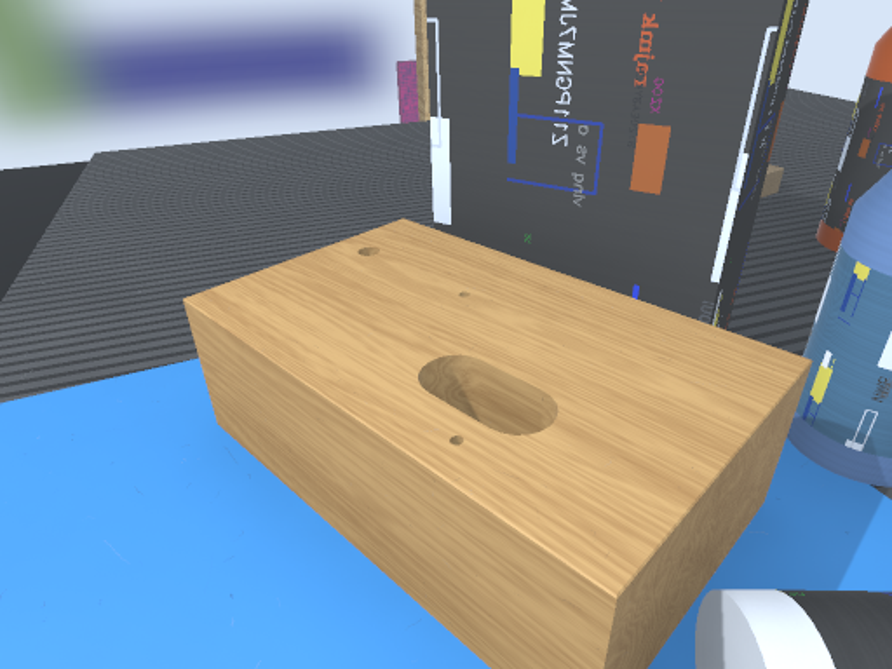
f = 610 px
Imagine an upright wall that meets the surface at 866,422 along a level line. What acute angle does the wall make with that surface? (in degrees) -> 0
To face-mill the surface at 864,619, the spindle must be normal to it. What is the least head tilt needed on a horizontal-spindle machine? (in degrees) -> 77
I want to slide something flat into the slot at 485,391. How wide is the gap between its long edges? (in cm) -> 2.6
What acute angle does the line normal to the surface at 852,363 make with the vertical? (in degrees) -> 90
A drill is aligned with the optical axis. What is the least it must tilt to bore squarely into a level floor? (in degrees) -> 59
